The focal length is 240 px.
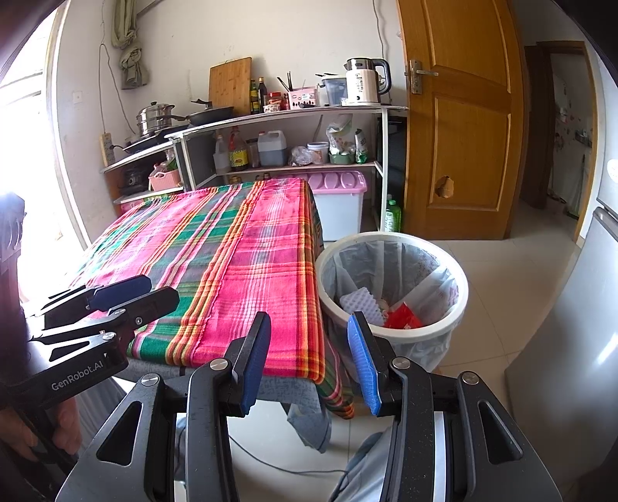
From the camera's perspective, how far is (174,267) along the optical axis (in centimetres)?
31.9

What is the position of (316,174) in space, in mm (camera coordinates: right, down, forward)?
(55, -497, 1329)

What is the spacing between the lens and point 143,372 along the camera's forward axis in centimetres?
18.1

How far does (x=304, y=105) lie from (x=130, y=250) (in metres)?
0.879

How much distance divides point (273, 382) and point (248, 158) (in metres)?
1.409

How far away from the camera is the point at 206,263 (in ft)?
1.055

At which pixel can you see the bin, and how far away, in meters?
(459,305), 0.268 meters

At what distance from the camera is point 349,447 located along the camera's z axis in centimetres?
47.3

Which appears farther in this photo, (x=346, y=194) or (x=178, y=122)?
(x=178, y=122)

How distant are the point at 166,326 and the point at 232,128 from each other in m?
1.343

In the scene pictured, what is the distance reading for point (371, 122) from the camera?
122.5 cm

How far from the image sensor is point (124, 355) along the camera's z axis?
0.083 meters

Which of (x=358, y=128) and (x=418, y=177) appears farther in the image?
(x=358, y=128)

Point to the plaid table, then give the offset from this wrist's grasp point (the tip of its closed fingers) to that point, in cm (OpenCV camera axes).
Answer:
[251, 270], offset (-7.3, -2.2, 17.1)

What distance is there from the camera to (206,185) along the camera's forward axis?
128.1 centimetres

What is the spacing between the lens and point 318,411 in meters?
0.178

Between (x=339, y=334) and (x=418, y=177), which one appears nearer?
(x=339, y=334)

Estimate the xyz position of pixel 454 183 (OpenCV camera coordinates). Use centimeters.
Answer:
(77.4, -40.5, 103.9)

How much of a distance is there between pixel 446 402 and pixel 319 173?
4.622 feet
